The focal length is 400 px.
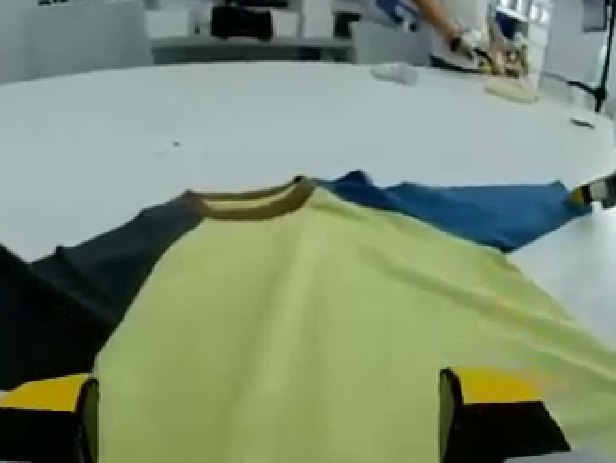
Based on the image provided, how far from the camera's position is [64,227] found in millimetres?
305

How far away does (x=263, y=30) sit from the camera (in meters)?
2.015

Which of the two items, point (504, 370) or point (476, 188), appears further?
point (476, 188)

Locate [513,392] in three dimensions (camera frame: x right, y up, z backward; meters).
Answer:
(0.056, -0.044, -0.091)

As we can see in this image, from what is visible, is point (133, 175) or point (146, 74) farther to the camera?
point (146, 74)

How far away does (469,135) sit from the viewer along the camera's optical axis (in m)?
0.692

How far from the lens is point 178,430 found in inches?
6.90

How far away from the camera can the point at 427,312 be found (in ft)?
0.911

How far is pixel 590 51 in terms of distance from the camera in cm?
373.1

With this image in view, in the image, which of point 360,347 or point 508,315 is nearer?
point 360,347

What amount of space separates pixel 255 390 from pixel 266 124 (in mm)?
462

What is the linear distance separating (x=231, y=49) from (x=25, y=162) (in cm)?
230.6

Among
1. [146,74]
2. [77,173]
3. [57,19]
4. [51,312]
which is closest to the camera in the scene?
[51,312]

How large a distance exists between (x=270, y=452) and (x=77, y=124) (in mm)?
553

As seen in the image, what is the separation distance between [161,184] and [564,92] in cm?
196.4

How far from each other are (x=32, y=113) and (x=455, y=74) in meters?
1.462

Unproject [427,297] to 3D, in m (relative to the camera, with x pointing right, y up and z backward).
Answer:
(0.091, -0.050, -0.291)

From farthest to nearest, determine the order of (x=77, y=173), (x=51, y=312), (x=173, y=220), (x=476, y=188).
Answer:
1. (x=476, y=188)
2. (x=77, y=173)
3. (x=173, y=220)
4. (x=51, y=312)

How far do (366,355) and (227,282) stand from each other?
10.9 cm

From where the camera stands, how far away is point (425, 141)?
2.019ft

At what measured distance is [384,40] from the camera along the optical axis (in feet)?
4.489

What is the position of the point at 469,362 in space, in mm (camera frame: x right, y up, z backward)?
(108, -87, -239)

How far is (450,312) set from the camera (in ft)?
0.916
